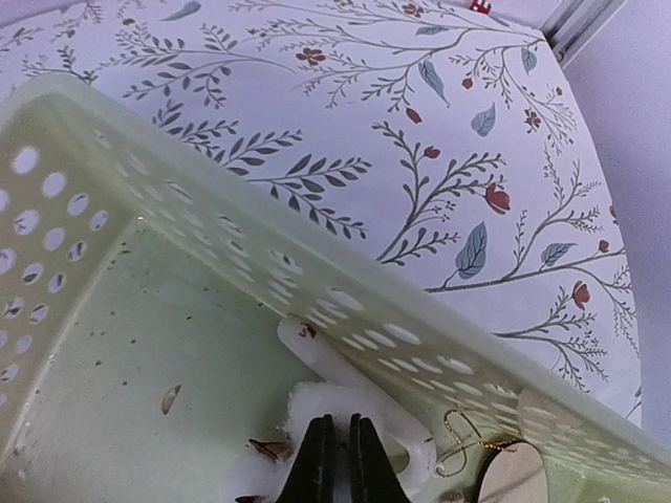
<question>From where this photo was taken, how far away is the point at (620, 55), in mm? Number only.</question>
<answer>211</answer>
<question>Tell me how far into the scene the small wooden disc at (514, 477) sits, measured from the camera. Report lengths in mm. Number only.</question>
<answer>131</answer>
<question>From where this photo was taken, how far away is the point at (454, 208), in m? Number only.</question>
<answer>0.167</answer>
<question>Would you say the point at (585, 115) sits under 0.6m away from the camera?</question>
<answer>Yes.</answer>
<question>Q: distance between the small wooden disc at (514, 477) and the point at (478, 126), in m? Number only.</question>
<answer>0.186</answer>
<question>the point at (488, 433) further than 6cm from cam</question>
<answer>Yes.</answer>
